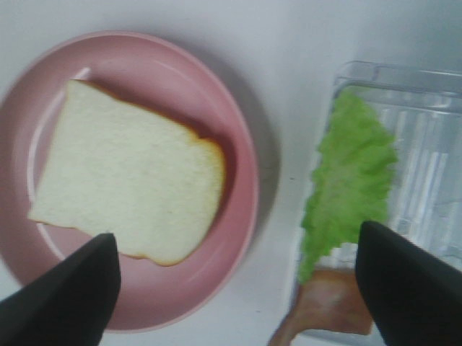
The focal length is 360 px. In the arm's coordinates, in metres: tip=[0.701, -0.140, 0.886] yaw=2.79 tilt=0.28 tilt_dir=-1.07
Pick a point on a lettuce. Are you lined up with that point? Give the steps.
Lettuce: pixel (351, 178)
Where the gripper would land: (269, 168)
Gap right in the image ≈ 0.056 m
Gap up in the image ≈ -0.002 m
Image right, in the arm's axes = (cos(yaw), sin(yaw)) = (cos(2.79), sin(2.79)) = (-0.939, 0.344)
Image up, in the arm's axes = (-sin(yaw), cos(yaw)) = (-0.344, -0.939)
Move = gap right · image right + gap up · image up = 0.056 · (-0.939, 0.344) + (-0.002) · (-0.344, -0.939) = (-0.052, 0.021) m
Goal = tip + move = (0.701, -0.140) + (-0.052, 0.021) = (0.649, -0.119) m
Distance to move = √((-0.052)² + 0.021²) = 0.056 m
Lined up (within 0.02 m)? 0.056 ≥ 0.02, so no
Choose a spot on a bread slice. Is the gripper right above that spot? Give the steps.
Bread slice: pixel (128, 173)
Where the gripper would land: (269, 168)
Gap right in the image ≈ -0.092 m
Gap up in the image ≈ -0.002 m
Image right, in the arm's axes = (cos(yaw), sin(yaw)) = (cos(2.79), sin(2.79)) = (-0.939, 0.344)
Image up, in the arm's axes = (-sin(yaw), cos(yaw)) = (-0.344, -0.939)
Move = gap right · image right + gap up · image up = -0.092 · (-0.939, 0.344) + (-0.002) · (-0.344, -0.939) = (0.087, -0.030) m
Goal = tip + move = (0.701, -0.140) + (0.087, -0.030) = (0.788, -0.170) m
Distance to move = √(0.087² + (-0.030)²) = 0.092 m
Lined up (within 0.02 m)? 0.092 ≥ 0.02, so no
